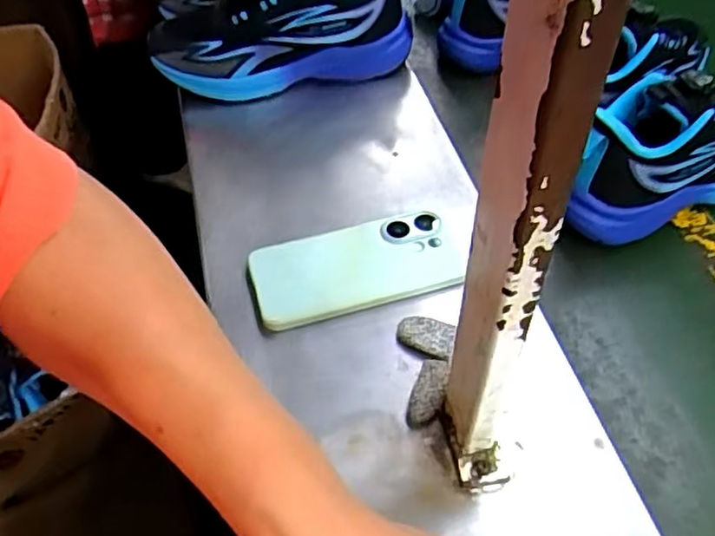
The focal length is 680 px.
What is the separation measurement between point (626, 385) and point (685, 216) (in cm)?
18.4

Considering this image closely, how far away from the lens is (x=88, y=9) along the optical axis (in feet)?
4.179

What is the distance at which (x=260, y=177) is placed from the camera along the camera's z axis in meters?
0.618

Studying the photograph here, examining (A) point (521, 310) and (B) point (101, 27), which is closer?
(A) point (521, 310)

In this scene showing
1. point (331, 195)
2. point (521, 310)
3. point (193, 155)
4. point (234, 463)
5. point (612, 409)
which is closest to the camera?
point (234, 463)

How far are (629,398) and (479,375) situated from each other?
17.2 centimetres

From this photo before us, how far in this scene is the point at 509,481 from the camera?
41.7 centimetres

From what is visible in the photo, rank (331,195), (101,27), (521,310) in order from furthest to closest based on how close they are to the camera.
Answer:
(101,27) → (331,195) → (521,310)

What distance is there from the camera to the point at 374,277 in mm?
517

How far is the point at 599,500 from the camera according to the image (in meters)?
0.410

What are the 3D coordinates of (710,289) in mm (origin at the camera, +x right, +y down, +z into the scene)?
(278, 17, 532)

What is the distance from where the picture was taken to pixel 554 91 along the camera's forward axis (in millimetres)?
213

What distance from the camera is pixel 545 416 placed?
0.438 meters

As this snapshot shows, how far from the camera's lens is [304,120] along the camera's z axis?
0.703 m

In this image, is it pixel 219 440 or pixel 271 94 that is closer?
pixel 219 440

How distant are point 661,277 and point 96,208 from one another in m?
0.447

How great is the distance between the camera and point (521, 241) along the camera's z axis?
268mm

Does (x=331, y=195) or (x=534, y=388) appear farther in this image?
(x=331, y=195)

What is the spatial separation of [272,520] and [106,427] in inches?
25.92

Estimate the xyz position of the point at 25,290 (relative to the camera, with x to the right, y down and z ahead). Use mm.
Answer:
(-116, 8, 237)

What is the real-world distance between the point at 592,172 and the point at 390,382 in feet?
0.733

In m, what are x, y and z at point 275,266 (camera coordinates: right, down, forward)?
(-0.064, -0.001, 0.527)

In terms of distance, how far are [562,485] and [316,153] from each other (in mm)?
369
